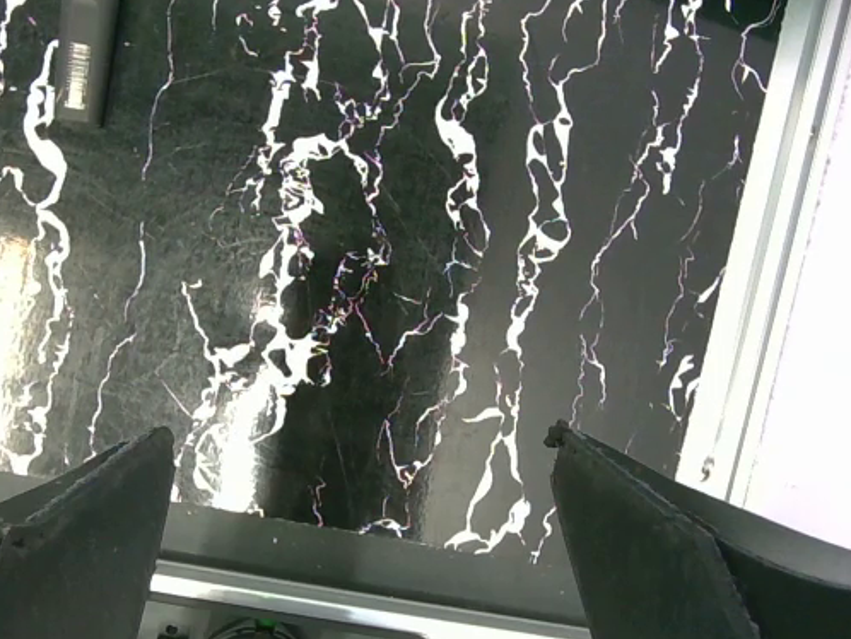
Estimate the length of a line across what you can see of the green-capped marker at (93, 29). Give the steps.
Real size ≈ 2.6 cm
Opposite edges: (60, 26), (113, 31)
Size in the image = √((113 − 60)² + (31 − 26)²) = 53 px
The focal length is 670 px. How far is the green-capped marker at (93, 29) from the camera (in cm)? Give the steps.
Depth = focal length × real size / size in the image = 670 × 2.6 / 53 = 32.9 cm
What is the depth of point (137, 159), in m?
0.36
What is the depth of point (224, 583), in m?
0.39
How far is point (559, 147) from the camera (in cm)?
38.4
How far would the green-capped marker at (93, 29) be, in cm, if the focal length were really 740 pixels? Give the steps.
Depth = focal length × real size / size in the image = 740 × 2.6 / 53 = 36.3 cm
